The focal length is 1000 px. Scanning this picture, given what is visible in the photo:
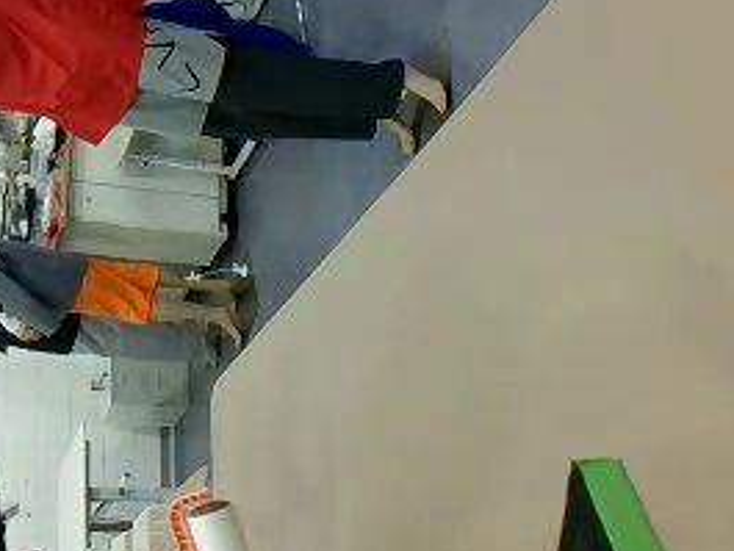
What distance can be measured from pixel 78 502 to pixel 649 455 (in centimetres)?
404.0

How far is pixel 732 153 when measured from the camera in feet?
1.54

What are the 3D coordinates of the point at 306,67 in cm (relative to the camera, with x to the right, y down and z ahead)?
(-15.8, -54.8, 261.0)

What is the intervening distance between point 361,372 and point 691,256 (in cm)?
42.5

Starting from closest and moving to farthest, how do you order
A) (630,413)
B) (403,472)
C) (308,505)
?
(630,413) < (403,472) < (308,505)

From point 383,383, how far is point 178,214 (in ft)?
13.22

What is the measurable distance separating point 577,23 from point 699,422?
26.3 centimetres

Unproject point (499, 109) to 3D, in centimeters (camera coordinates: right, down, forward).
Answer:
(9.3, -11.5, 68.7)

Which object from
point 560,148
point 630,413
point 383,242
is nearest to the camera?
point 630,413

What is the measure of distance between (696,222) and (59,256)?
14.291ft

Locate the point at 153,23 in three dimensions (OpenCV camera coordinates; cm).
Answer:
(-56.6, -67.2, 257.7)

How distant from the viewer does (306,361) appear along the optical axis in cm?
100.8

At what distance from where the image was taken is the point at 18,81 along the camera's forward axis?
7.985ft

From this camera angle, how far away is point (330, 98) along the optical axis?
8.569 ft

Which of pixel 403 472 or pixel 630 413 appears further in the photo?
pixel 403 472

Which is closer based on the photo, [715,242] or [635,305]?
[715,242]

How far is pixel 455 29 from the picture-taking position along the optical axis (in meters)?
2.60

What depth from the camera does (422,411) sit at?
76.3 cm

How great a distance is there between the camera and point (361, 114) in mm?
2637

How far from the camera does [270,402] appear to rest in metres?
1.11

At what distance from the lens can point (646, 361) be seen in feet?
1.71

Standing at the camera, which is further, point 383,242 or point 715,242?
point 383,242

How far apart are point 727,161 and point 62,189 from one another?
171.90 inches
